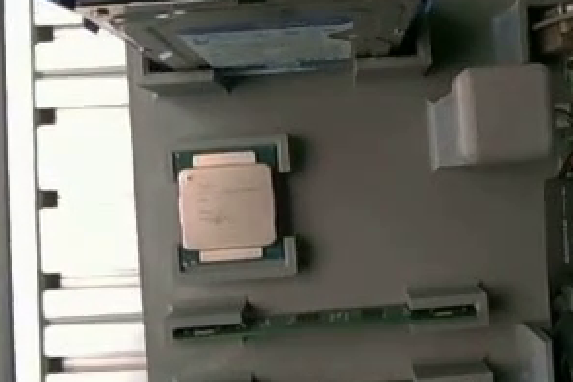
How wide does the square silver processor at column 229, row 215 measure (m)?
0.04 m

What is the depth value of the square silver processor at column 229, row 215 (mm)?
349 mm

